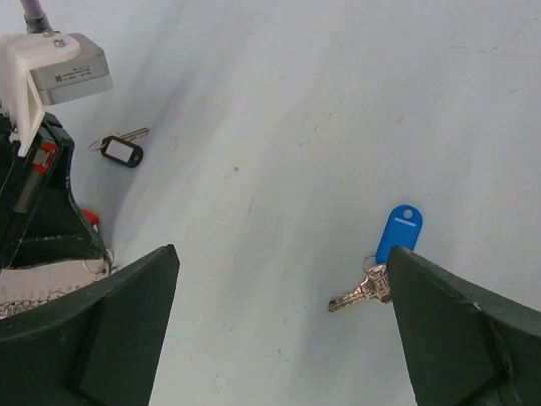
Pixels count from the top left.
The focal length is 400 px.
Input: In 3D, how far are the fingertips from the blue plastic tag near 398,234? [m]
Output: 0.136
